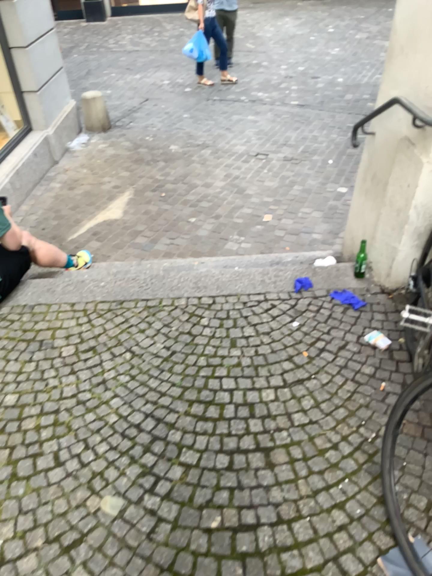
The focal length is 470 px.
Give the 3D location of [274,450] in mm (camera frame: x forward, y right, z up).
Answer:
(1694, 213, -601)

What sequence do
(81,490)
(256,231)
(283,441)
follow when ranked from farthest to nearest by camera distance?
(256,231) → (283,441) → (81,490)

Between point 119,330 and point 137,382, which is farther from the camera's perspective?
point 119,330

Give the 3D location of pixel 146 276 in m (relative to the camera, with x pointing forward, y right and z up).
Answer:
(2.65, -0.38, 0.03)

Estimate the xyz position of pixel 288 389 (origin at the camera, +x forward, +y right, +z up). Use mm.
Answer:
(1941, 299, -440)

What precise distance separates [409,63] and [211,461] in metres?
1.96

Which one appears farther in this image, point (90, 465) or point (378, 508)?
point (90, 465)

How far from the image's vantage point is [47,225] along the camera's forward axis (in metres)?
4.00

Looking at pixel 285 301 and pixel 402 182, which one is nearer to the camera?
pixel 402 182

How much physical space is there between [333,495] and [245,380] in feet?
1.95

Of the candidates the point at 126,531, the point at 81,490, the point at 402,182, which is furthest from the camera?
the point at 402,182

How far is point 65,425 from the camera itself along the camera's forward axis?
6.00 ft

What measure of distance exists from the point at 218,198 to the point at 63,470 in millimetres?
3148

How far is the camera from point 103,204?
14.3 feet

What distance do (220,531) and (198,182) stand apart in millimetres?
3712

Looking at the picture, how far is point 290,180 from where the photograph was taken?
466 cm

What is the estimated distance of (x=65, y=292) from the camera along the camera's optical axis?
8.42ft

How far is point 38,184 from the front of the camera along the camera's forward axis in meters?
4.78

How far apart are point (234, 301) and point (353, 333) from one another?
616 mm

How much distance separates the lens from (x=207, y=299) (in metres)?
2.48

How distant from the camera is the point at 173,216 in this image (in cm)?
413

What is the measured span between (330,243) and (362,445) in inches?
86.6

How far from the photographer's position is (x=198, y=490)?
157cm
